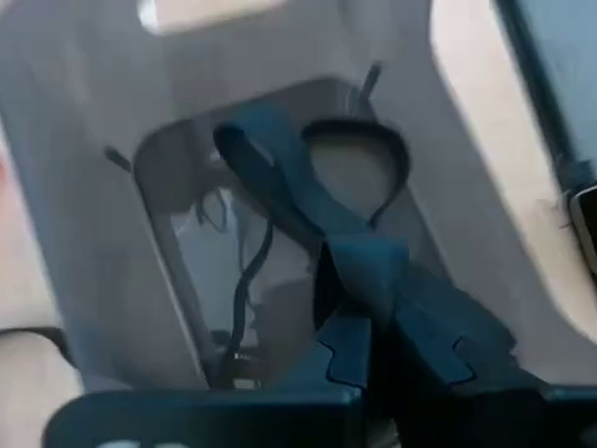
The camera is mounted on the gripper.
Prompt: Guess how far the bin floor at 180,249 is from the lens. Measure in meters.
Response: It's about 0.186 meters away.

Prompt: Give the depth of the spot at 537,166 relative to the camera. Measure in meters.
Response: 0.203 meters.

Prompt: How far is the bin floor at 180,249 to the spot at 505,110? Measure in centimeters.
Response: It comes to 18.2 centimeters.

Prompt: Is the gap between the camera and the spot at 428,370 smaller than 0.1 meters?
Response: yes

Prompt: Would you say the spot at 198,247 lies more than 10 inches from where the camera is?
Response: no

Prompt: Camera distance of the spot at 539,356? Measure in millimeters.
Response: Somewhere near 181 millimeters.

